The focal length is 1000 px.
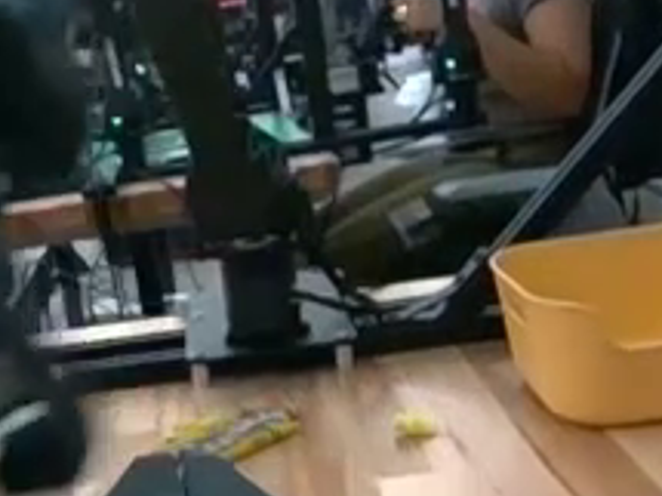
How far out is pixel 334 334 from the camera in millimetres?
764

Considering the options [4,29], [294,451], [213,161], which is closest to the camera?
[4,29]

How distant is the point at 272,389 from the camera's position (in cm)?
72.3

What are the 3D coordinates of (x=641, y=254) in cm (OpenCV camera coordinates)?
(19.7, 0.6, 72.0)

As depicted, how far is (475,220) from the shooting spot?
214.5cm

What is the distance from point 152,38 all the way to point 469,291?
31.4 cm

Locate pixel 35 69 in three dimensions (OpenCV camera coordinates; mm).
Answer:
(-93, -57, 308)

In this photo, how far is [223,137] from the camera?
66.9 centimetres

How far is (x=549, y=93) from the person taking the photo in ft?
6.558

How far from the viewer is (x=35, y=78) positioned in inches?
12.08

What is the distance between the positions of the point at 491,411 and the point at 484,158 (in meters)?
1.553

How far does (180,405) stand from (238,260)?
0.117m

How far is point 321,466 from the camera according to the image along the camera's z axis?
0.595m

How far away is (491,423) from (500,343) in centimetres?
14.2

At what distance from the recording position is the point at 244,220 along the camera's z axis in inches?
28.61

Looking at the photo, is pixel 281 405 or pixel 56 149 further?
pixel 281 405

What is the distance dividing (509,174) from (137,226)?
792 mm

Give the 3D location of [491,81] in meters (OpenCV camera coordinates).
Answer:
(0.284, -0.307, 2.027)

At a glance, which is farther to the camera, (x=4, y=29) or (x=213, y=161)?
(x=213, y=161)

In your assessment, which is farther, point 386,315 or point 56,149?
point 386,315

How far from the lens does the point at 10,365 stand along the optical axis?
192mm

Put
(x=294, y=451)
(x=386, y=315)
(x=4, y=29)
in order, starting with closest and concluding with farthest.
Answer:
1. (x=4, y=29)
2. (x=294, y=451)
3. (x=386, y=315)

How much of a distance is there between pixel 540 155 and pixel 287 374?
1.526 m
